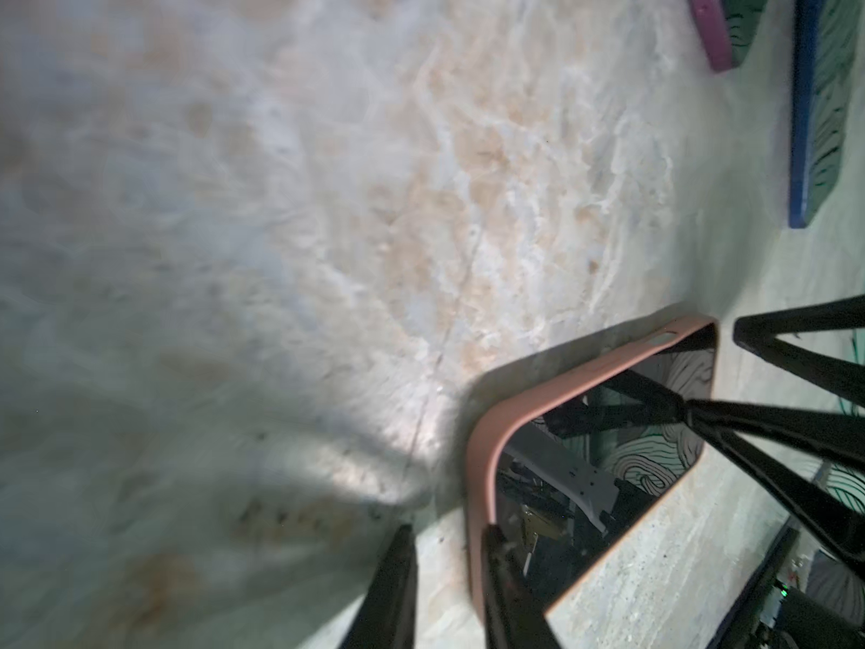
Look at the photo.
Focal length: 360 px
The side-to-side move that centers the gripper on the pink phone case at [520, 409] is 2.1 centimetres right.
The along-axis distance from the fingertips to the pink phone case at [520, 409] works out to 1.8 centimetres.
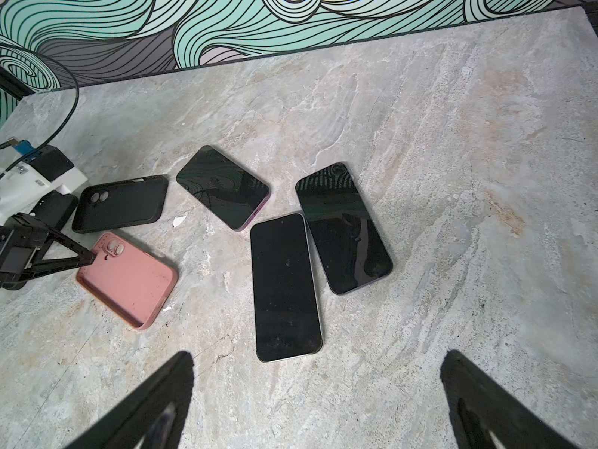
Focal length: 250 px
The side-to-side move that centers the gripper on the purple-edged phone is 11.5 centimetres left.
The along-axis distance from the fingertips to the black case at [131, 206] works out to 29.2 centimetres.
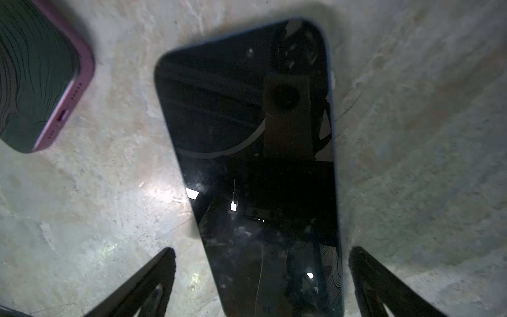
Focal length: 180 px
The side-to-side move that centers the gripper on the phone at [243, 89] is 0.5 centimetres left.
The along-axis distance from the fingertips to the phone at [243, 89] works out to 1.4 centimetres.
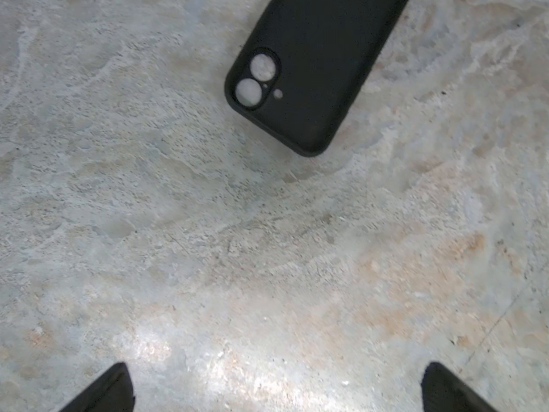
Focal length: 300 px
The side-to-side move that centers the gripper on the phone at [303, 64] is 2.1 centimetres right.
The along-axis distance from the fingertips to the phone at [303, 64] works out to 15.0 centimetres.
